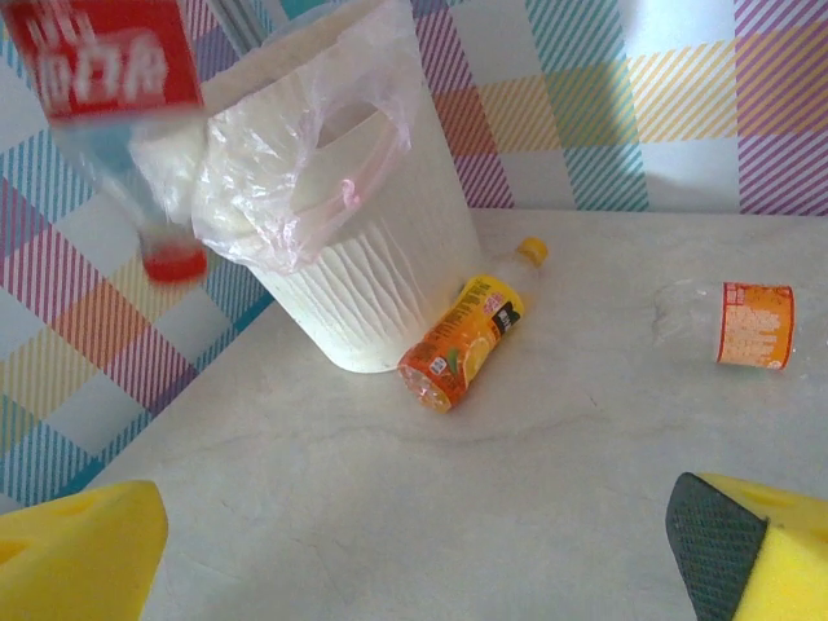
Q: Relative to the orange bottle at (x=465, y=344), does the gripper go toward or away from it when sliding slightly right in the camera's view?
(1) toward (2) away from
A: (1)
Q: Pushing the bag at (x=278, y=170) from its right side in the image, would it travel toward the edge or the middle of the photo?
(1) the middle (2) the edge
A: (2)
